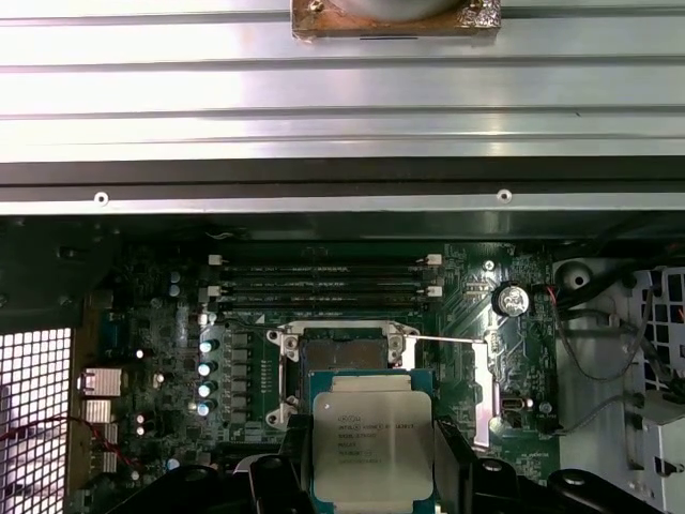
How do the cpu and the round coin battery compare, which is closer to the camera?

cpu

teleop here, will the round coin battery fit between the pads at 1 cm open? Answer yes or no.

no

